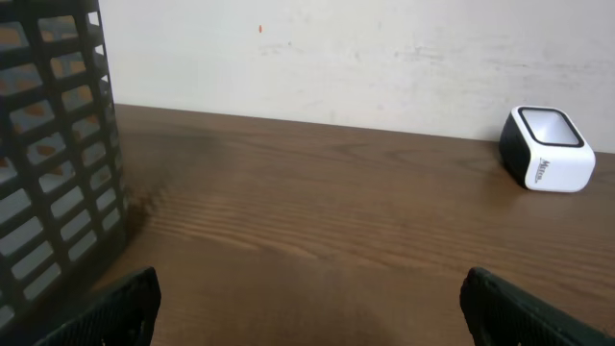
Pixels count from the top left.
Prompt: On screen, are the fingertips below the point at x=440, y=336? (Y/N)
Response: N

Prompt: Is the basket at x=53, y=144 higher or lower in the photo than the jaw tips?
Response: higher

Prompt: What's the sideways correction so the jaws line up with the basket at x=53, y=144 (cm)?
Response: left: 16.9 centimeters

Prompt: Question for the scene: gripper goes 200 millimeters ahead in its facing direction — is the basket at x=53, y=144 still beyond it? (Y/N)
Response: N

